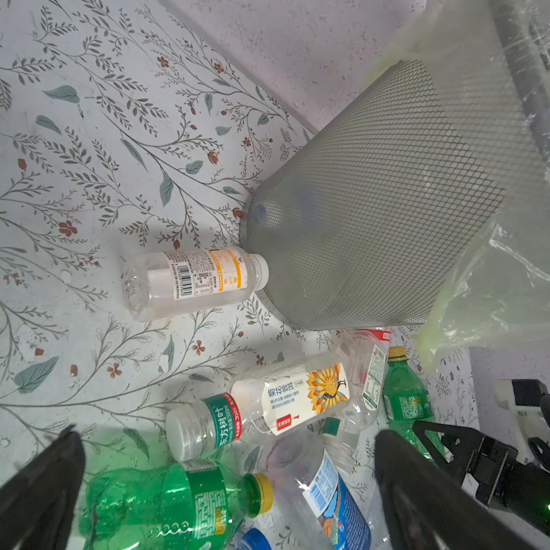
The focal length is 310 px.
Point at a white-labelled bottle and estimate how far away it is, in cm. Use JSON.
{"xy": [178, 281], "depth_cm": 26.7}
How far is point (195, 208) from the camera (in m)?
0.37
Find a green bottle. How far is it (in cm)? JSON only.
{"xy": [184, 505], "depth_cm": 22.7}
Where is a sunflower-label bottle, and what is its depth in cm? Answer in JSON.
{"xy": [300, 392], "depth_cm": 30.5}
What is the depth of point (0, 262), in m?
0.25
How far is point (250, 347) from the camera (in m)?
0.36
